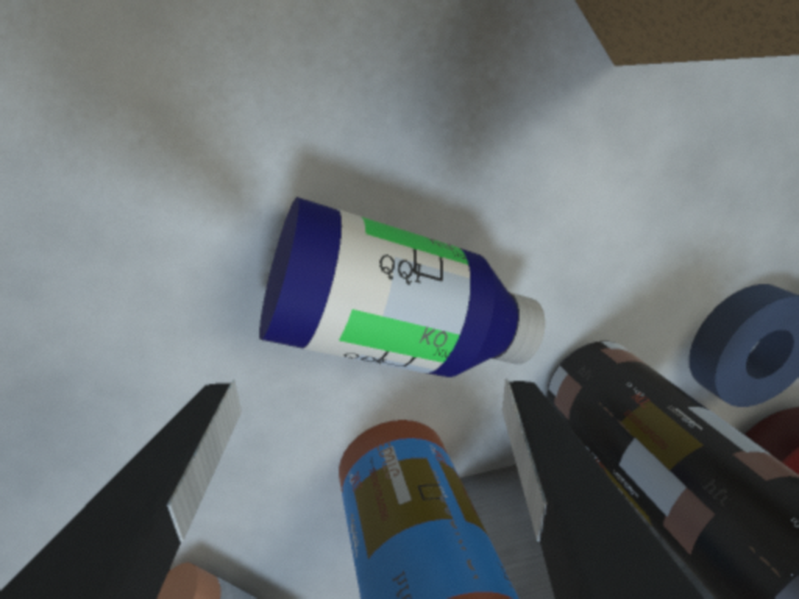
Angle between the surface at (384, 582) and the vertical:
0°
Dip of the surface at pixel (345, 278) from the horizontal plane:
24°
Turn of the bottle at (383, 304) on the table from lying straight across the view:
21°
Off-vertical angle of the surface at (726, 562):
0°
